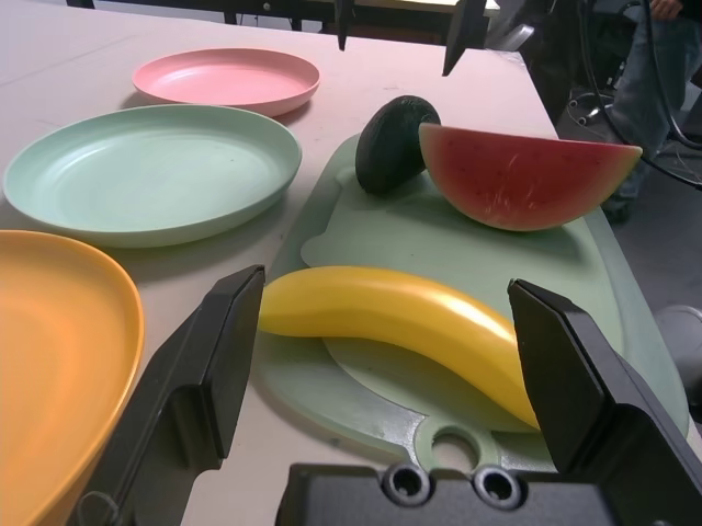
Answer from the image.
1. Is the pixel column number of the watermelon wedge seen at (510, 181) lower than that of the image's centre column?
no
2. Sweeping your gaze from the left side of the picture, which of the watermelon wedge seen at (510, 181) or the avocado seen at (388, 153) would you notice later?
the watermelon wedge
